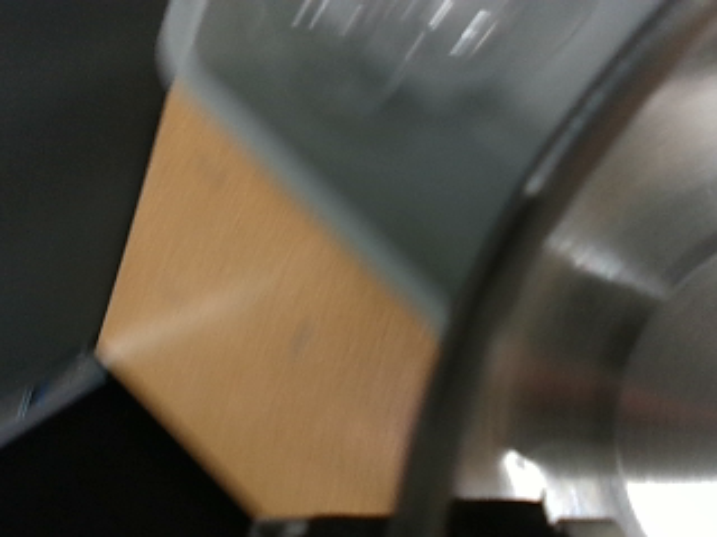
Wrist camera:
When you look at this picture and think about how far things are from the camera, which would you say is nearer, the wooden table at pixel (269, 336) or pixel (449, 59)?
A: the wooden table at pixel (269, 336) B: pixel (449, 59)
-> B
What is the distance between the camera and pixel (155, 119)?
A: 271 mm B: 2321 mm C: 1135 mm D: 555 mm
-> D
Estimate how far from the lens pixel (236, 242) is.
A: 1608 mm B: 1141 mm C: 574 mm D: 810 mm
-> C
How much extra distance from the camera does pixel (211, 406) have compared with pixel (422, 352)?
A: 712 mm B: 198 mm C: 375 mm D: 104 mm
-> B
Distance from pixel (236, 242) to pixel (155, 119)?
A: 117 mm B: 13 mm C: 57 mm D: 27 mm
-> A
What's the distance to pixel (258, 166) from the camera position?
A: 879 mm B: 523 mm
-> B
